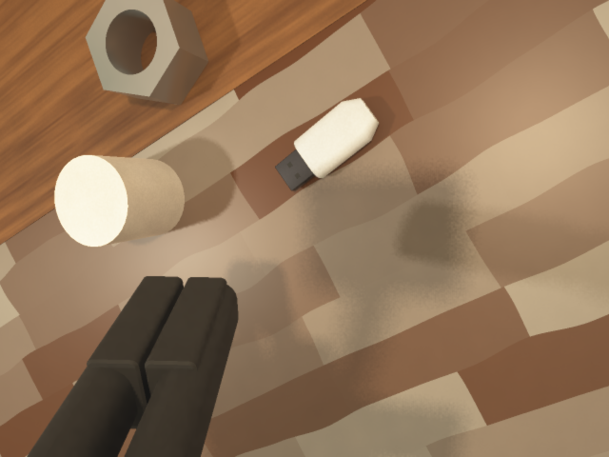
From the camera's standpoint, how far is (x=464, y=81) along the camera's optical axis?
0.153 metres

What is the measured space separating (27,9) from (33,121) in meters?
0.052

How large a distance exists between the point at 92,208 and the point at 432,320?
0.136 meters

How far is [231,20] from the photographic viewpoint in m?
0.179

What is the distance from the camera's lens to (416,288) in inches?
6.55

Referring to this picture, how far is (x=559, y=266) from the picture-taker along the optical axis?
0.488 feet

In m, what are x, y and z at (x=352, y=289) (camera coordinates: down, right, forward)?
(0.025, 0.019, 0.175)

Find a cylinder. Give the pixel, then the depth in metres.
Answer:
(117, 199), 0.165 metres

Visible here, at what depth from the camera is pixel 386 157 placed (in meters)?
0.165

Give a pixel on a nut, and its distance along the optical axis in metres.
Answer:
(127, 39), 0.186 metres

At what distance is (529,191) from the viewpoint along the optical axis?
0.149 m

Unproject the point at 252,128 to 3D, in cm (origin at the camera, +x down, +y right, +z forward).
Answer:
(-4.2, -2.1, 18.2)

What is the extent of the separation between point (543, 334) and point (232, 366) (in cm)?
12.8

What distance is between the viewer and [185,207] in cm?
19.7

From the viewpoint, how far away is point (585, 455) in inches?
5.99

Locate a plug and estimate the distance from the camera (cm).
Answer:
[328,143], 16.2 cm
